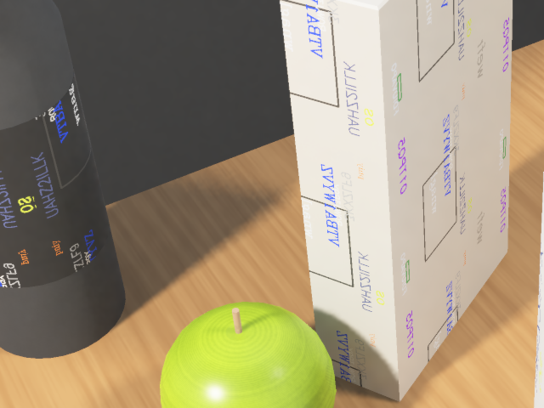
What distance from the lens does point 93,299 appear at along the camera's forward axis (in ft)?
1.759

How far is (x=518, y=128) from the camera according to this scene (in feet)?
2.068

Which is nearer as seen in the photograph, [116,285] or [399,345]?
[399,345]

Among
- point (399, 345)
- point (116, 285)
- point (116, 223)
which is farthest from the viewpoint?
point (116, 223)

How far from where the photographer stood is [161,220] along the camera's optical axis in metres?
0.604

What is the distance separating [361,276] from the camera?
47.4 centimetres

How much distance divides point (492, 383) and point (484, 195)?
7.3 cm

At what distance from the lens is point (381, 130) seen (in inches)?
16.73

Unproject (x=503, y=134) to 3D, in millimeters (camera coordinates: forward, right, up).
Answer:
(519, 90, 27)

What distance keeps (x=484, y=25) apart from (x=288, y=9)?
0.088 meters

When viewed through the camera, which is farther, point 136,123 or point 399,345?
point 136,123

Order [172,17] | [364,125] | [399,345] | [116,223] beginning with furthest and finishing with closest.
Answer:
1. [172,17]
2. [116,223]
3. [399,345]
4. [364,125]

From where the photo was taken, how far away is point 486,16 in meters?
0.469

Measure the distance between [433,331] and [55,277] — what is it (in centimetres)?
14.8

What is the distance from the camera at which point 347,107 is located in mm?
427

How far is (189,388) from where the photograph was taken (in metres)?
0.457

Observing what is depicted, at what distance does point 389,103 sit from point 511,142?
0.705 feet

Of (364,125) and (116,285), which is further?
(116,285)

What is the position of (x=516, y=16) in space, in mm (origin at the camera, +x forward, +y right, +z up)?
(1101, 202, 155)

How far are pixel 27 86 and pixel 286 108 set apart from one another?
0.586m

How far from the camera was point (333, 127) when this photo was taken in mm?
436

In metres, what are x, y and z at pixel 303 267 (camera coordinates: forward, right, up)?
(0.571, 0.013, -0.027)
